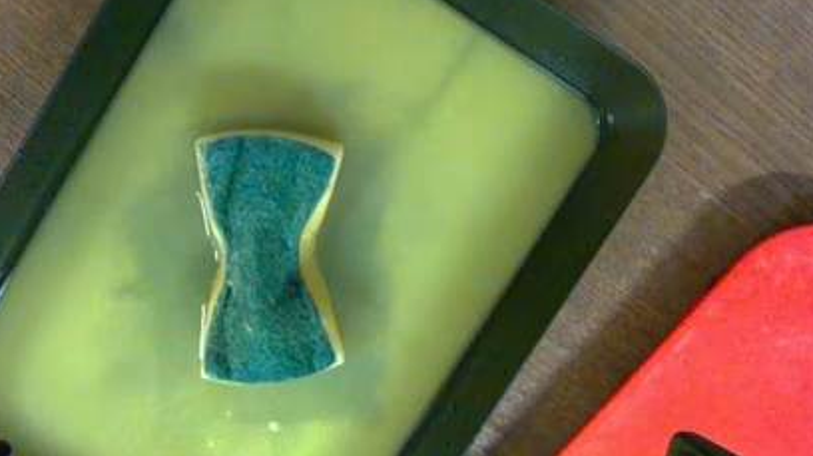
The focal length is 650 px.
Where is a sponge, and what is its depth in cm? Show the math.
Position in the image: (268, 172)
Endpoints: (269, 132), (269, 381)
Size in pixels = 381 - 132 = 249 px
True size ≈ 9.0 cm
Distance = focal length × true size / size in pixels = 650 × 9.0 / 249 = 23.5 cm
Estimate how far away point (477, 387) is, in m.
0.257
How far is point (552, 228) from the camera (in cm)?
26.1
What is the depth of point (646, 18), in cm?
26.4
